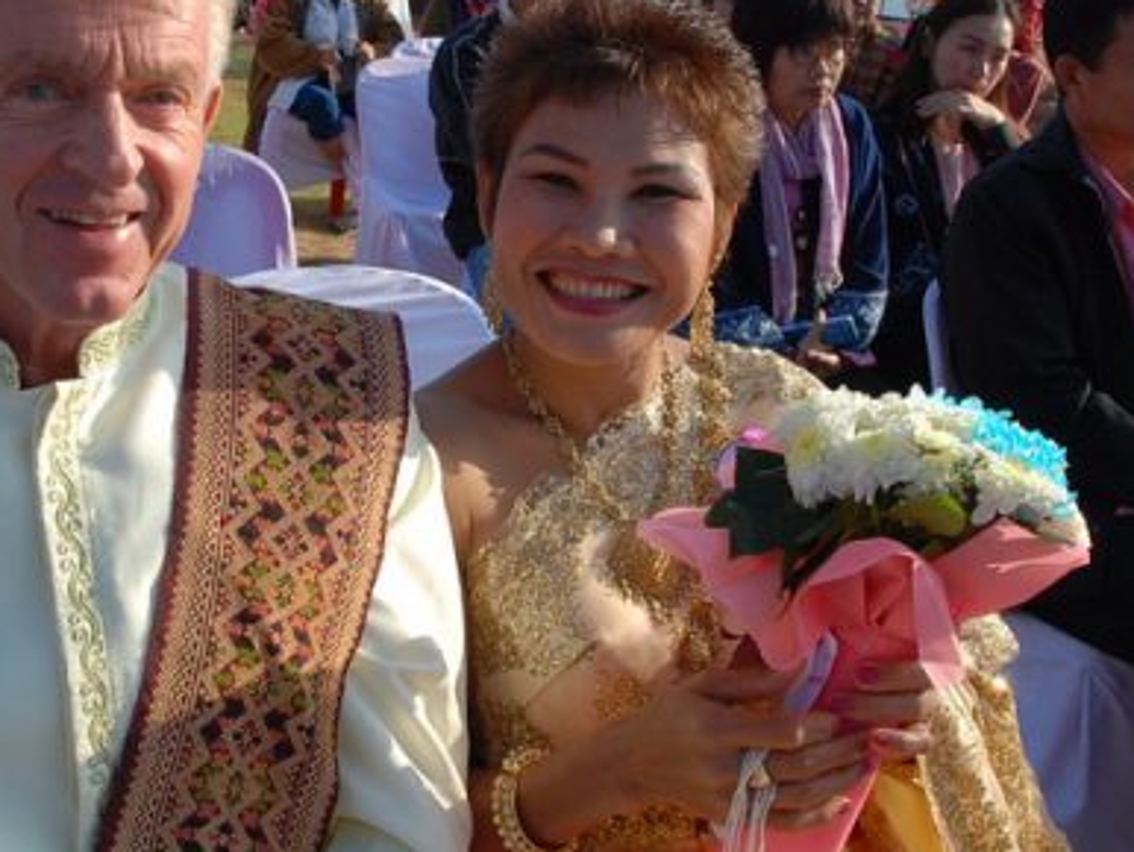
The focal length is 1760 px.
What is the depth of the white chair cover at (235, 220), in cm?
426.2
